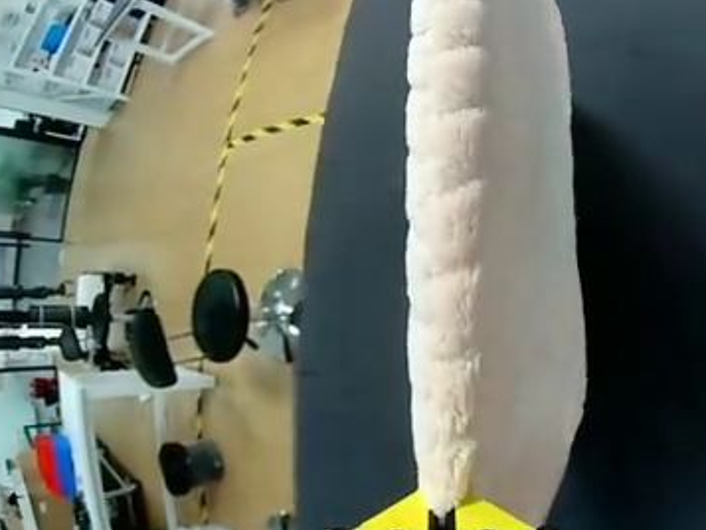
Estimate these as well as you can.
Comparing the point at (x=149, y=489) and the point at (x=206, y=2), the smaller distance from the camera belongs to the point at (x=149, y=489).
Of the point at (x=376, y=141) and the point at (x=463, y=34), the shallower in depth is the point at (x=463, y=34).
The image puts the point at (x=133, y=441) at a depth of 2.28m.
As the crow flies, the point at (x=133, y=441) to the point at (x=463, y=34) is 2.88m.
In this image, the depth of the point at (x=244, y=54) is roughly 2.03m.
